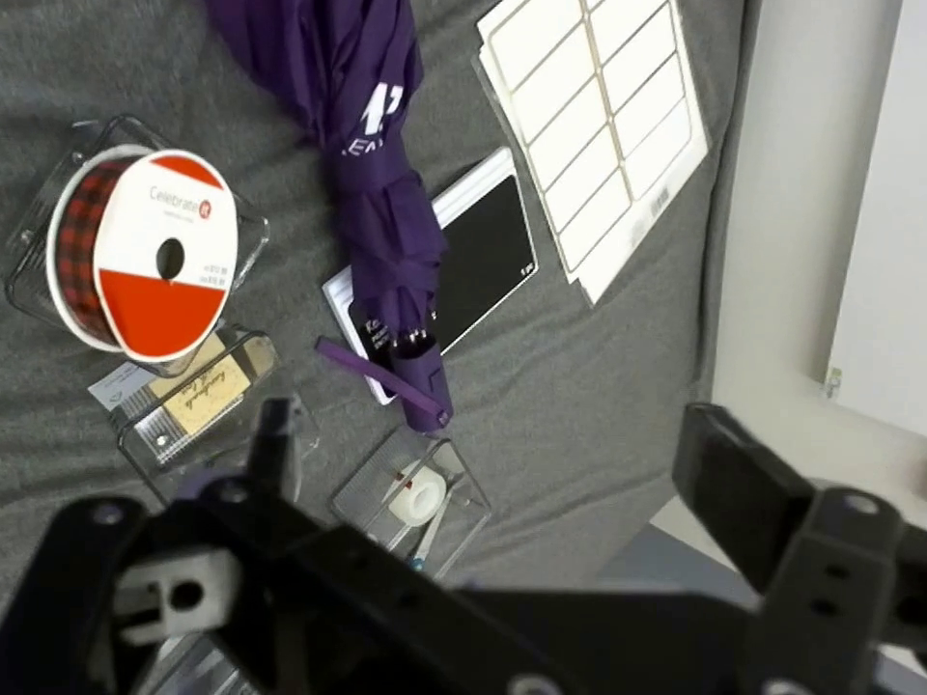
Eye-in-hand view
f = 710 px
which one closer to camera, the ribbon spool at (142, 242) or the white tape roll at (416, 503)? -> the ribbon spool
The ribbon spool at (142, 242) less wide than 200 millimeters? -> yes
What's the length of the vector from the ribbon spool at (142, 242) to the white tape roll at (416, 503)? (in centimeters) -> 38.4 centimeters
